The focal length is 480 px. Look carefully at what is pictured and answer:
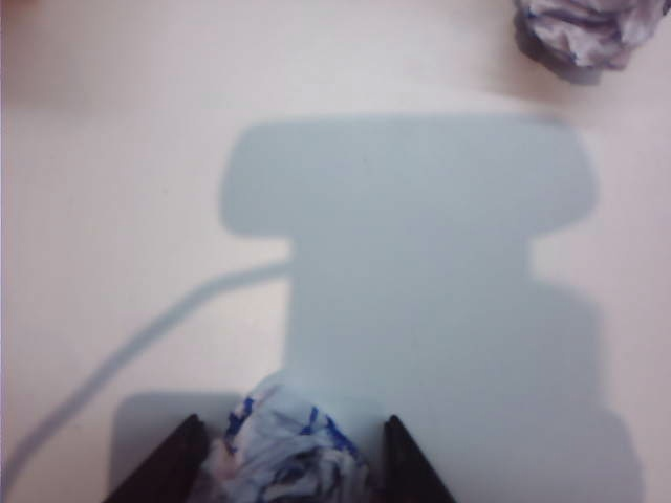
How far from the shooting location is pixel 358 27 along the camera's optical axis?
11.4cm

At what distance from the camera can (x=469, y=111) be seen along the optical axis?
112mm

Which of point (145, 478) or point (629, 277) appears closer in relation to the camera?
point (145, 478)

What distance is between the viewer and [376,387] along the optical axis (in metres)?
0.112

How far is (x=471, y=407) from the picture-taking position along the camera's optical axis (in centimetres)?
11.1

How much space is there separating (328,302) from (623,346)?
68 millimetres

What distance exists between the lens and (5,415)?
0.378 feet

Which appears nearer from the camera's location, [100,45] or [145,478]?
[145,478]

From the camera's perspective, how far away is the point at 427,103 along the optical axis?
0.113 m

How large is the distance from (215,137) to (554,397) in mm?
100

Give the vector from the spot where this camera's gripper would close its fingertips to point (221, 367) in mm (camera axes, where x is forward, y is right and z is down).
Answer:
(17, -19, -9)

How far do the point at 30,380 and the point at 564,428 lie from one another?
126mm

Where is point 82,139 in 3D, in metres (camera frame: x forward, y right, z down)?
(0.117, -0.063, -0.027)

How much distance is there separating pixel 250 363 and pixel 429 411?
0.142 ft

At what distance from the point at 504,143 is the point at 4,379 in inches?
5.22

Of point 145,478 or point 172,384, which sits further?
point 172,384

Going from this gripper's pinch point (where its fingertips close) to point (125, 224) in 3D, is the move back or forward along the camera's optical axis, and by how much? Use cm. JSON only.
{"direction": "forward", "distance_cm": 2.0}

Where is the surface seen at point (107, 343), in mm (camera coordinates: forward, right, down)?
(114, -56, 22)

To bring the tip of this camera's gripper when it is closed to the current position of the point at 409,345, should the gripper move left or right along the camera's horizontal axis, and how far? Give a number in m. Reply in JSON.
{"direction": "right", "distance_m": 0.025}

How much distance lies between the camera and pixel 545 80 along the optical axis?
0.366 ft

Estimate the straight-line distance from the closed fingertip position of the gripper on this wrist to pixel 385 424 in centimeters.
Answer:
2.1

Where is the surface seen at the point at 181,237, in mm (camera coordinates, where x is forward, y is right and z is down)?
(115, -38, -3)

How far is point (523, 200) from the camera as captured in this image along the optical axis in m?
0.111

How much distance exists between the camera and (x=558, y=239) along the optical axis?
0.362 feet

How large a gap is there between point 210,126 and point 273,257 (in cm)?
3.5
